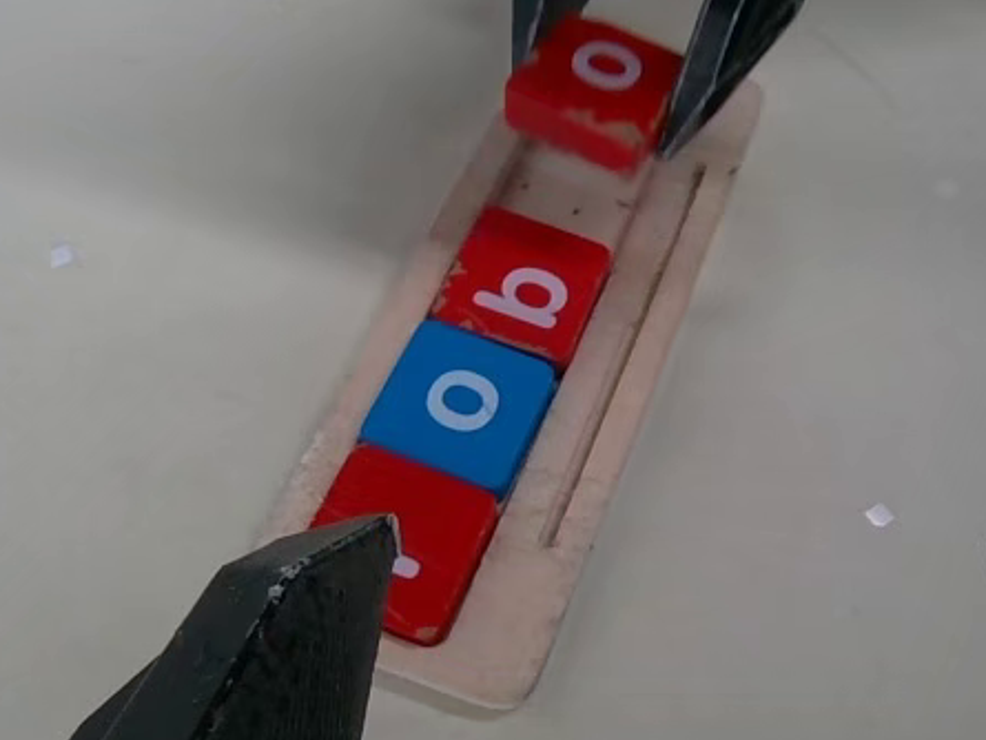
The real-world width of the block @ (464,402) is close to 0.03 m.
The range from the camera to the block @ (464,402) is 0.18 m.
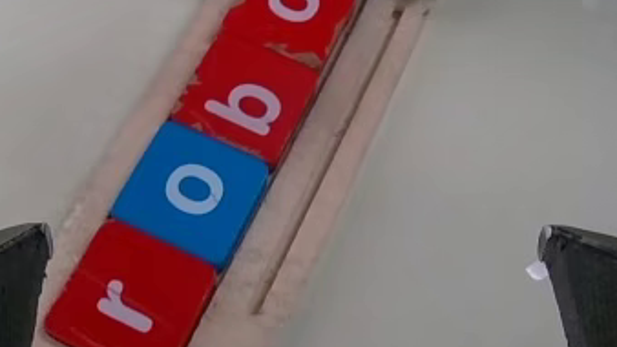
The range from the camera to the block @ (192,190) is 0.18 m.
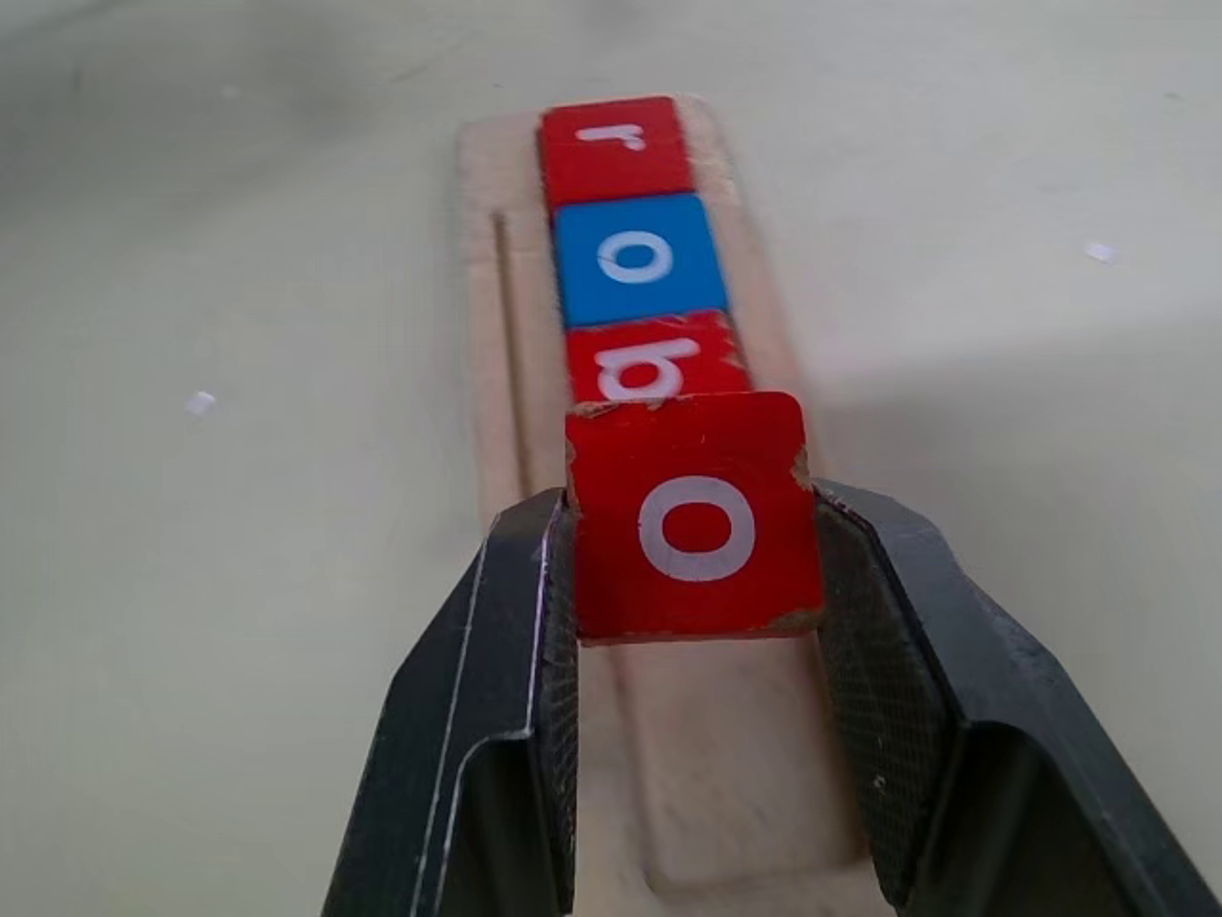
The range from the camera to the block @ (638,258) is 0.15 m.
